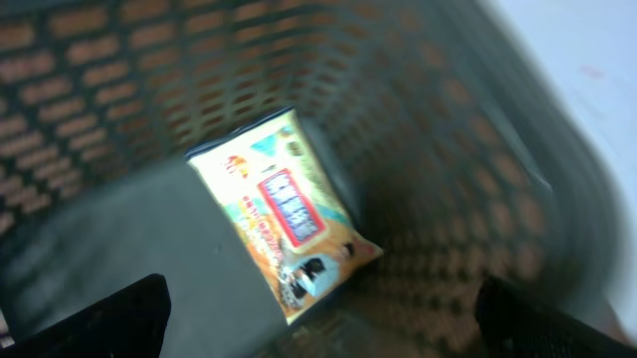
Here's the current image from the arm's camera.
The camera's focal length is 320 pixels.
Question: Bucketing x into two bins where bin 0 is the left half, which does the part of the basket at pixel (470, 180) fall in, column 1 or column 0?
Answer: column 1

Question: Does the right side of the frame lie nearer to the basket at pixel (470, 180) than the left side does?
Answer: yes

